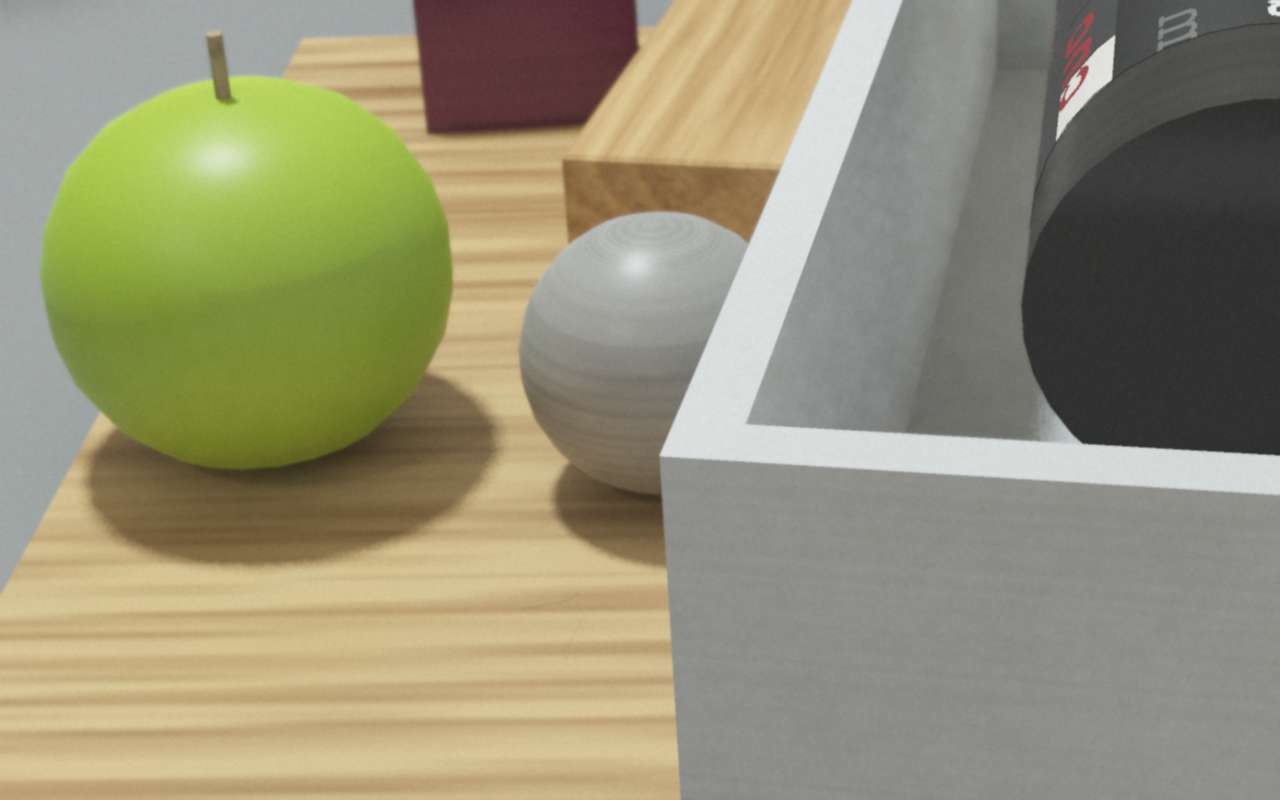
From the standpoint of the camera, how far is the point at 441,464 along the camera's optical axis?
0.373 metres

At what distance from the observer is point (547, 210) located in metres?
0.458

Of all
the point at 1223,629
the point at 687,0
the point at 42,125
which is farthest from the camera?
the point at 42,125

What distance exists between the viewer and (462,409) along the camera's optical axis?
38.8 centimetres

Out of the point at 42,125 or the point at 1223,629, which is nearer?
the point at 1223,629

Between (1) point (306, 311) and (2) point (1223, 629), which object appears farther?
(1) point (306, 311)

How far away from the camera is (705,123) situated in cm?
42.0

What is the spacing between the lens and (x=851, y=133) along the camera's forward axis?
0.288 meters

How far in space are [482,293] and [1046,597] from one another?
222 millimetres

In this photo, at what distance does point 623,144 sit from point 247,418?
98 mm

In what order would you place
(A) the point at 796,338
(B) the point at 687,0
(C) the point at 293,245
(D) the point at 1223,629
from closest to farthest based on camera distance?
(D) the point at 1223,629, (A) the point at 796,338, (C) the point at 293,245, (B) the point at 687,0

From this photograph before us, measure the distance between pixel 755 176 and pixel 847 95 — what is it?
10.4 cm

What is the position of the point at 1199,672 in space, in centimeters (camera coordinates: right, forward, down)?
(5.2, 21.9, 2.6)

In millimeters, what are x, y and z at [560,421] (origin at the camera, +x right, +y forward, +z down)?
(-12, 344, 3)

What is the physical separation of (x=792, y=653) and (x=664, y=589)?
11.0 centimetres

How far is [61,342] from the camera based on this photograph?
356 millimetres

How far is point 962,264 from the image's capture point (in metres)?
0.419

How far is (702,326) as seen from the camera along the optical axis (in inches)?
13.20

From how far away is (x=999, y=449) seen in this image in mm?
218

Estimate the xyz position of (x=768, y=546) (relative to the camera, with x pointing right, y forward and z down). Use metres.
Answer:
(0.012, 0.223, 0.014)

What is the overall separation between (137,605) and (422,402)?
69mm

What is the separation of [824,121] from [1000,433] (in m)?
0.090

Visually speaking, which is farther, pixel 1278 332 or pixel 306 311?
pixel 306 311
